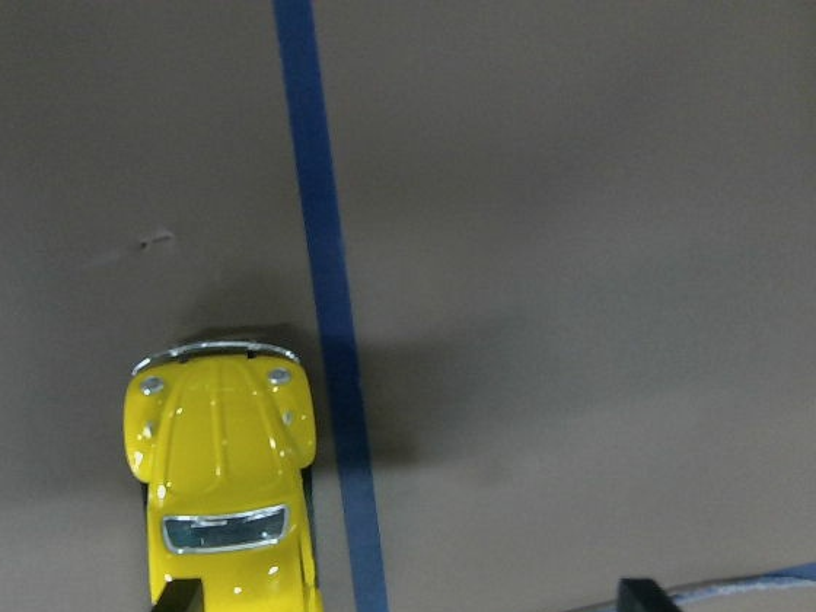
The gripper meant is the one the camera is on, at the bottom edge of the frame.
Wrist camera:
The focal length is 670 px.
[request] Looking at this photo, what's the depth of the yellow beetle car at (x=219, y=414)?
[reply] around 16.6 cm
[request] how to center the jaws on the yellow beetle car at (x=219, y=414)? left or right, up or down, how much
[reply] 4.5 cm to the left, then 4.1 cm up
